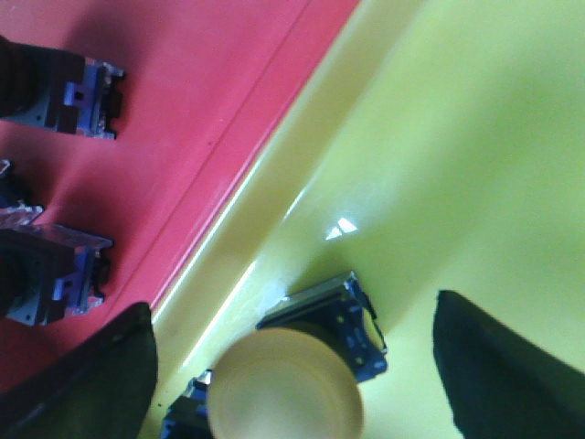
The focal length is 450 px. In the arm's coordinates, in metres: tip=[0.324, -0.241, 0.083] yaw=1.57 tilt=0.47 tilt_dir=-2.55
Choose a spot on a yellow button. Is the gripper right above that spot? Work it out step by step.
Yellow button: at (288, 389)
Spot straight below the gripper: (298, 331)
Gap right in the image ≈ 0.004 m
Gap up in the image ≈ -0.006 m
Image right, in the arm's axes = (cos(yaw), sin(yaw)) = (cos(1.57), sin(1.57)) = (0.001, 1.000)
Image up, in the arm's axes = (-sin(yaw), cos(yaw)) = (-1.000, 0.001)
Move = gap right × image right + gap up × image up = 0.004 × (0.001, 1.000) + (-0.006) × (-1.000, 0.001) = (0.006, 0.004) m
Target = tip + move = (0.324, -0.241) + (0.006, 0.004) = (0.330, -0.237) m
Distance to move = √(0.006² + 0.004²) = 0.007 m
Lined up (within 0.02 m)? 0.007 < 0.02, so yes
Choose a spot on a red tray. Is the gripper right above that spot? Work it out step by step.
Red tray: at (193, 82)
Spot straight below the gripper: (298, 331)
Gap right in the image ≈ -0.054 m
Gap up in the image ≈ 0.086 m
Image right, in the arm's axes = (cos(yaw), sin(yaw)) = (cos(1.57), sin(1.57)) = (0.001, 1.000)
Image up, in the arm's axes = (-sin(yaw), cos(yaw)) = (-1.000, 0.001)
Move = gap right × image right + gap up × image up = -0.054 × (0.001, 1.000) + 0.086 × (-1.000, 0.001) = (-0.086, -0.054) m
Target = tip + move = (0.324, -0.241) + (-0.086, -0.054) = (0.238, -0.295) m
Distance to move = √((-0.086)² + (-0.054)²) = 0.102 m
Lined up (within 0.02 m)? 0.102 ≥ 0.02, so no
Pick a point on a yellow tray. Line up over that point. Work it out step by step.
Yellow tray: at (457, 155)
Spot straight below the gripper: (298, 331)
Gap right in the image ≈ 0.045 m
Gap up in the image ≈ 0.051 m
Image right, in the arm's axes = (cos(yaw), sin(yaw)) = (cos(1.57), sin(1.57)) = (0.001, 1.000)
Image up, in the arm's axes = (-sin(yaw), cos(yaw)) = (-1.000, 0.001)
Move = gap right × image right + gap up × image up = 0.045 × (0.001, 1.000) + 0.051 × (-1.000, 0.001) = (-0.051, 0.045) m
Target = tip + move = (0.324, -0.241) + (-0.051, 0.045) = (0.273, -0.196) m
Distance to move = √((-0.051)² + 0.045²) = 0.068 m
Lined up to begin with (within 0.02 m)? 0.068 ≥ 0.02, so no
